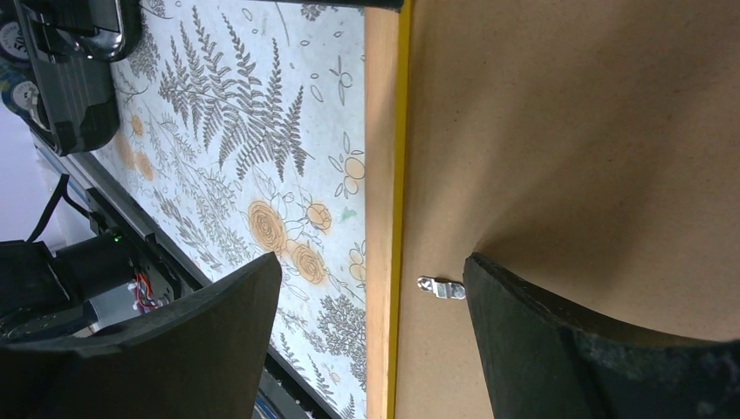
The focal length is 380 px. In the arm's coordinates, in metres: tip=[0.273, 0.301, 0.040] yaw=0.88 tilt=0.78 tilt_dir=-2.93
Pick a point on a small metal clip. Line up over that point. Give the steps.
Small metal clip: pixel (448, 290)
Going straight down, the gripper lands at: (413, 232)
Error right in the picture ≈ 0.020 m
Error up in the picture ≈ -0.022 m
Picture right, in the arm's axes = (cos(yaw), sin(yaw)) = (cos(0.88), sin(0.88)) = (0.637, 0.771)
Picture up, in the arm's axes = (-sin(yaw), cos(yaw)) = (-0.771, 0.637)
Move = error right × picture right + error up × picture up = 0.020 × (0.637, 0.771) + (-0.022) × (-0.771, 0.637) = (0.030, 0.001) m
Target = tip + move = (0.273, 0.301) + (0.030, 0.001) = (0.303, 0.302) m
Distance to move = √(0.030² + 0.001²) = 0.030 m
Already lined up (within 0.02 m)? 0.030 ≥ 0.02, so no
